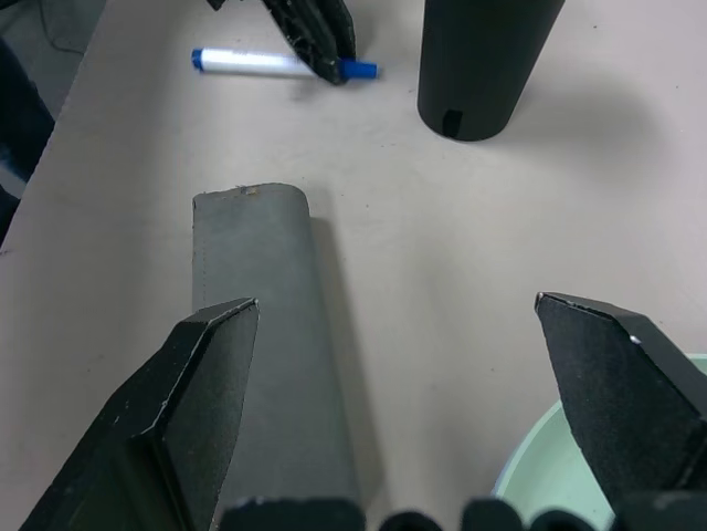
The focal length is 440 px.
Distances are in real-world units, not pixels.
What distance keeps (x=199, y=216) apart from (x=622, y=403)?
15.0 cm

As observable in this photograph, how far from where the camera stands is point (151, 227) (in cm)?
18.9

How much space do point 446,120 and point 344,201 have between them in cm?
6.7

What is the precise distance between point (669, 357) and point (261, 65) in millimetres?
228

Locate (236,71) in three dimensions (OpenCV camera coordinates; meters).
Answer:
(-0.060, -0.106, 0.235)

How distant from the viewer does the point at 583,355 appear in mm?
80

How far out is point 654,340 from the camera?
68 mm

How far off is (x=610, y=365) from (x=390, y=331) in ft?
0.34

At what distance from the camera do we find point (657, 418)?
0.204ft

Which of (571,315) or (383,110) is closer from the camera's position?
(571,315)

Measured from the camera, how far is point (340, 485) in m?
0.13

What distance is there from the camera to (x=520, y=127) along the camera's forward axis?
0.23m

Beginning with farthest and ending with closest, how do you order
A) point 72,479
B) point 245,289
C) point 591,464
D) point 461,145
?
point 461,145 > point 245,289 > point 591,464 > point 72,479

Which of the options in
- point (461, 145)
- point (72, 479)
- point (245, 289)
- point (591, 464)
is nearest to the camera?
point (72, 479)

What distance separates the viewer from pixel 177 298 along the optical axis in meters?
0.17

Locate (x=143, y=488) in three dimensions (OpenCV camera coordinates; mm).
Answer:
(-27, 29, 56)

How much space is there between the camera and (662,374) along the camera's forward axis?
0.06m

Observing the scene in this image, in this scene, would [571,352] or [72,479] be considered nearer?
[72,479]

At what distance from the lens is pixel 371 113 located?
22.7cm

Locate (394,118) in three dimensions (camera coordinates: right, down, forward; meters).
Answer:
(0.025, -0.076, 0.226)

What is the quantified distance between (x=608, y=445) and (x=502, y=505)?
0.069ft

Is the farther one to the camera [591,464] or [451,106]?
[451,106]

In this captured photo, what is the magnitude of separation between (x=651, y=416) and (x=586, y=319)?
0.02 m
